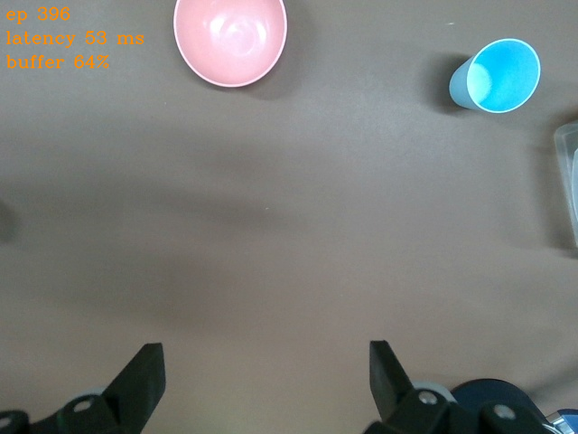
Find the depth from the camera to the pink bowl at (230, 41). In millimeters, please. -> ~449 millimeters
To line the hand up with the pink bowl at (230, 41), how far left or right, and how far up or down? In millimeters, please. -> left: 64 millimeters / up: 254 millimeters
